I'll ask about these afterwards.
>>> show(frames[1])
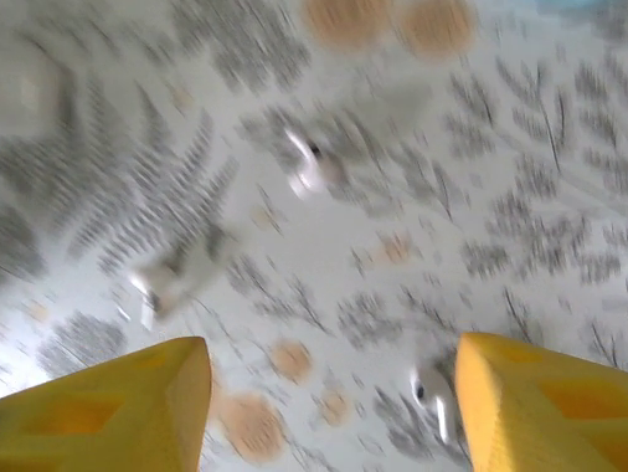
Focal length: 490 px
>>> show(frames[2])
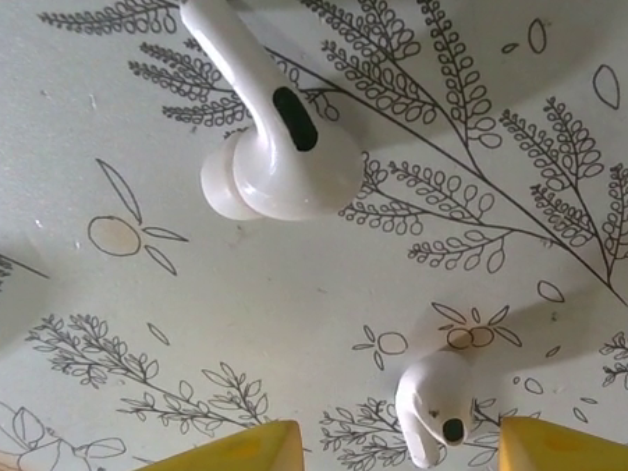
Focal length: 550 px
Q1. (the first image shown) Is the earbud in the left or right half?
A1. right

